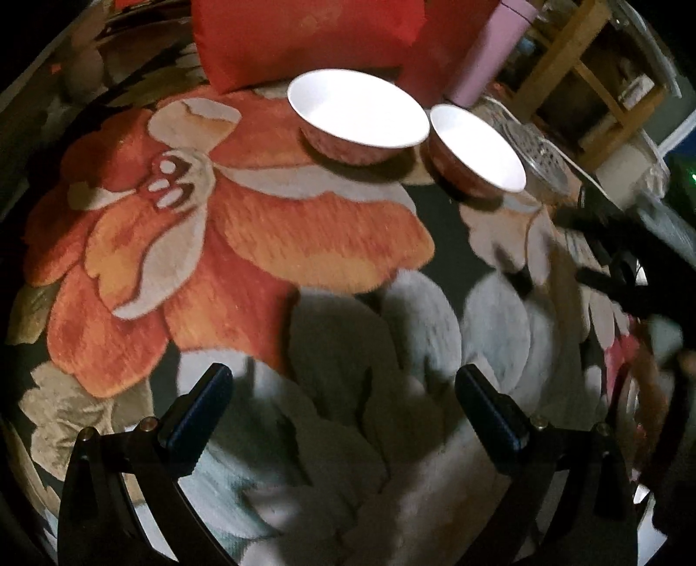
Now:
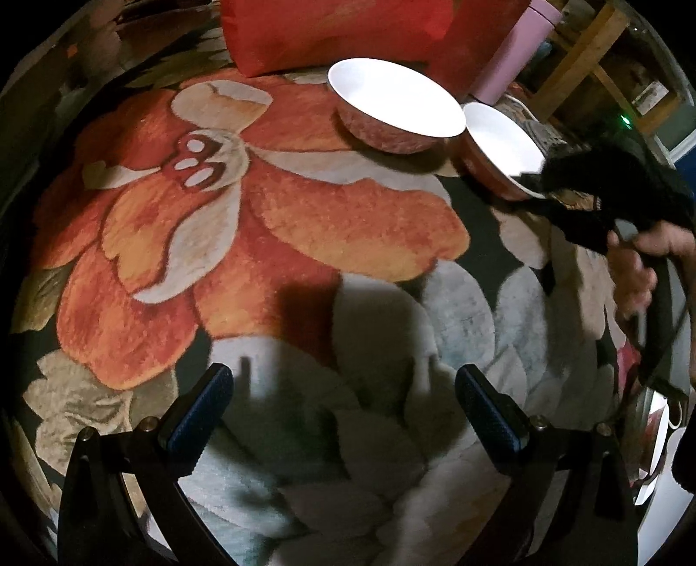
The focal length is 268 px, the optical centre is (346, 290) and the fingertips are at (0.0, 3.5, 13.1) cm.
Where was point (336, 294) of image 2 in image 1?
[293, 307]
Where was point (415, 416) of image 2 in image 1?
[375, 425]
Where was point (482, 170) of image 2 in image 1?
[454, 171]
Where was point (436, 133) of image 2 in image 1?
[397, 143]
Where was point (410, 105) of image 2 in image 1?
[374, 115]
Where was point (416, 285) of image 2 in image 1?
[375, 296]
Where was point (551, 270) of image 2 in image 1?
[528, 273]
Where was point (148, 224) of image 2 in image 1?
[125, 244]
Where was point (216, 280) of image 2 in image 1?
[183, 296]
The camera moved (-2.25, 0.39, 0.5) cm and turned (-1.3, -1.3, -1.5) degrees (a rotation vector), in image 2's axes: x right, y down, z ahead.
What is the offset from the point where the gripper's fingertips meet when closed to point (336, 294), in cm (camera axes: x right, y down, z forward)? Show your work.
Match in image 1: (293, 307)
Lens distortion: small
Without the rotation = (293, 307) rotated by (1.3, 1.3, 1.5) degrees = (299, 300)
Disparity in x = 299 - 336 = -37 px
Pixels from centre = 299 - 346 = -47 px
Depth = (focal length · move right - pixels from centre · move ahead) / disparity = (268 · (-2.25) - (-47) · 0.5) / (-37) = (-603 - (-23.5)) / (-37) = -579.5 / (-37) = 15.7 cm
Right of the camera = (x - centre x) · depth / focal length = (336 - 346) · 15.7 / 268 = -0.6 cm
Down from the camera = (y - centre y) · depth / focal length = (294 - 290) · 15.7 / 268 = 0.2 cm
Offset = (right, down, depth) - fingertips = (-0.6, 0.2, 15.7) - (0.0, 3.5, 13.1) = (-0.6, -3.3, 2.6) cm
Between the fingers? no
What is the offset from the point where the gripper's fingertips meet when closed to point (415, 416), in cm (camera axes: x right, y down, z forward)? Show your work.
Match in image 1: (375, 425)
Lens distortion: too large to triangulate
Estimated depth ≈ 14.4 cm
Right of the camera ≈ 4.1 cm
Down from the camera ≈ 7.5 cm
Offset = (right, down, depth) - fingertips = (4.1, 7.5, 14.4) - (0.0, 3.5, 13.1) = (4.1, 4.0, 1.3) cm
Between the fingers? no
